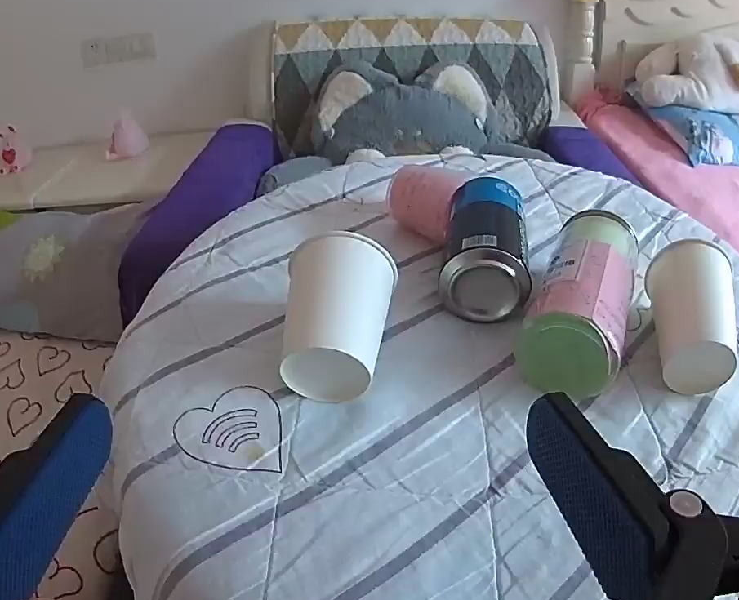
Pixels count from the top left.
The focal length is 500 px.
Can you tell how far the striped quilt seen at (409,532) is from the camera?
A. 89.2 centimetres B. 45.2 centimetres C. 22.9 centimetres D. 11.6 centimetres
C.
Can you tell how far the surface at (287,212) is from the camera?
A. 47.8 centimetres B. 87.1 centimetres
A.
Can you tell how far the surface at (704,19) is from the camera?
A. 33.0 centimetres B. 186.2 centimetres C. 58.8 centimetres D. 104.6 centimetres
D.
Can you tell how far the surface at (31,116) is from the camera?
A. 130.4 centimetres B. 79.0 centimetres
A.
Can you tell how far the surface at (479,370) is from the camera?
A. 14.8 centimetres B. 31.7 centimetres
B.
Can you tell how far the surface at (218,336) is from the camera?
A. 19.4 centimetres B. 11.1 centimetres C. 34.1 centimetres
C.
